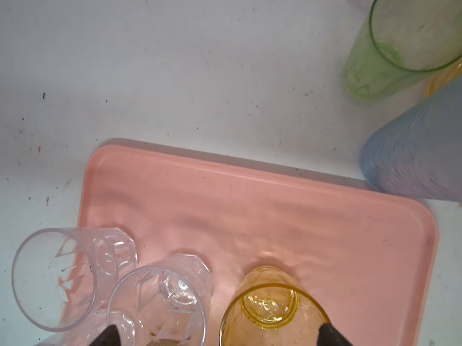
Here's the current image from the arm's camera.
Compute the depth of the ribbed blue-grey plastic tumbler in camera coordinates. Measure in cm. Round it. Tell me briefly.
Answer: Around 13cm.
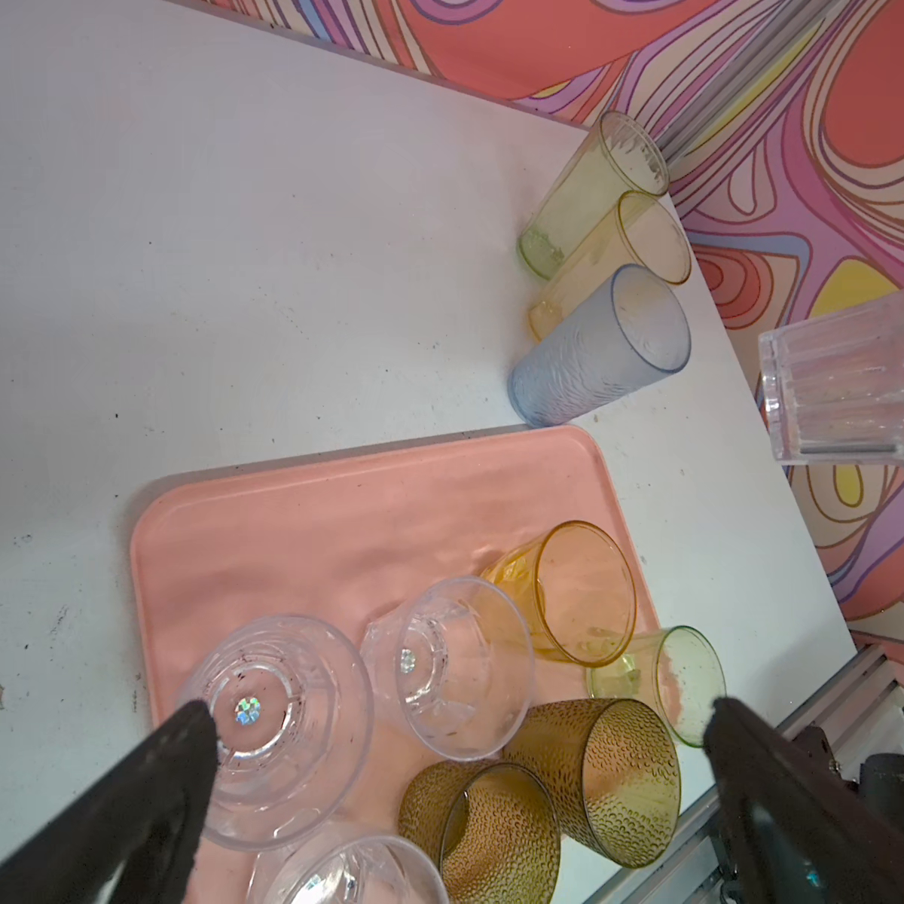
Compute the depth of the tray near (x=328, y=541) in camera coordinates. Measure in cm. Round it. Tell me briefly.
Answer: Around 34cm.
